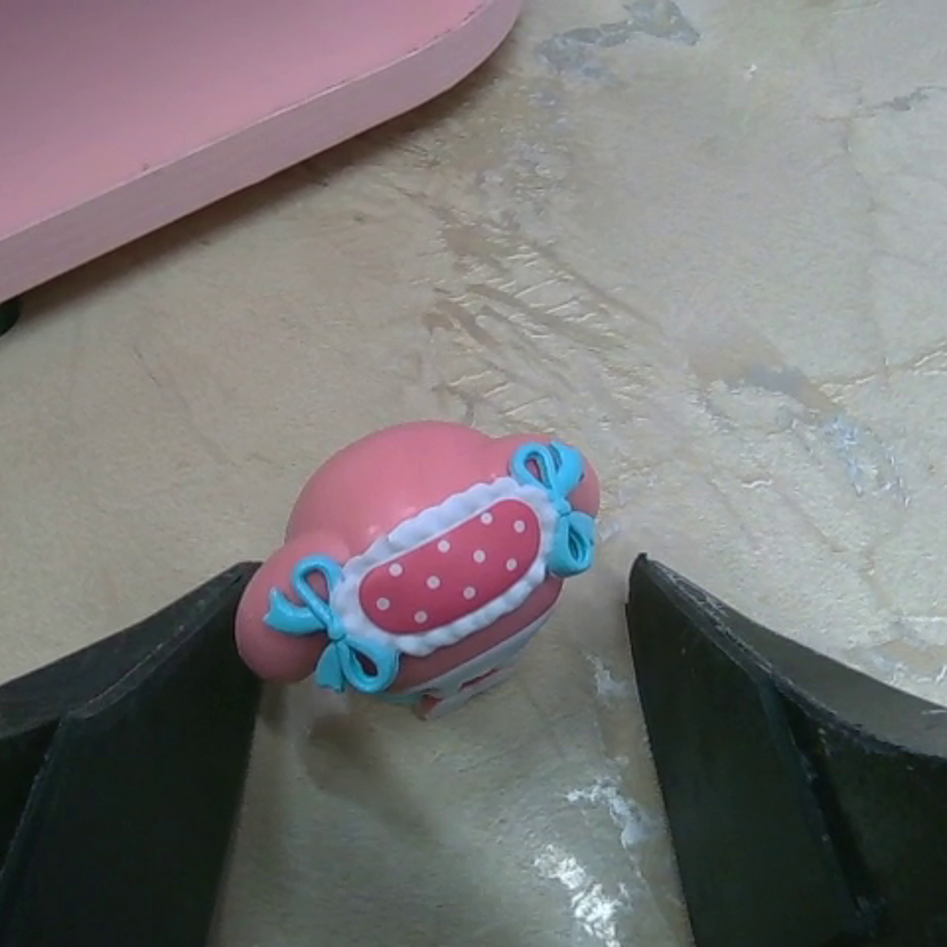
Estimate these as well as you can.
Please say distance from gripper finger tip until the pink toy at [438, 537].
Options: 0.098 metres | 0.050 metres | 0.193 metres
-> 0.050 metres
